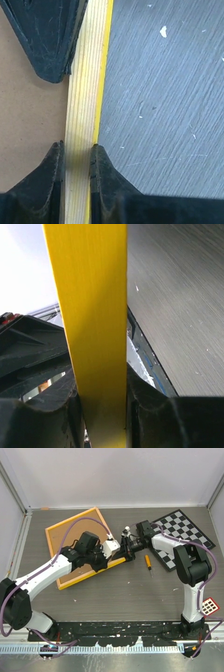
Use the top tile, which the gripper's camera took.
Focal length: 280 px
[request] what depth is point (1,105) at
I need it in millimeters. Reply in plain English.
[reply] The camera is separated from point (1,105) by 156 mm.
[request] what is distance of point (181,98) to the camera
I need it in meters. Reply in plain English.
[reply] Seen from the camera, point (181,98) lies at a depth of 0.275 m.
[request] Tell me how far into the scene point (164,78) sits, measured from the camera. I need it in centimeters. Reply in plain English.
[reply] Point (164,78) is at a depth of 27.1 cm.
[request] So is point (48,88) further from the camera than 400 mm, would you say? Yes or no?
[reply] no
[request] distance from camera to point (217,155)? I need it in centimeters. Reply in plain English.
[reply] Measured from the camera, point (217,155) is 28.4 cm away.
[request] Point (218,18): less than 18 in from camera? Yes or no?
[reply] yes
